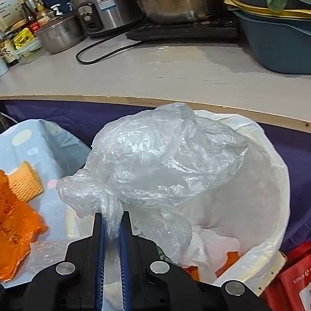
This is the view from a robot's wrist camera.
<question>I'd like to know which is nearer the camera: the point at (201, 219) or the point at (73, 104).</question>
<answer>the point at (201, 219)</answer>
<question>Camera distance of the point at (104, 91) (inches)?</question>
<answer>about 17.1 in</answer>
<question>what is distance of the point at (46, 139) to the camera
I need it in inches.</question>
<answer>about 18.3 in</answer>
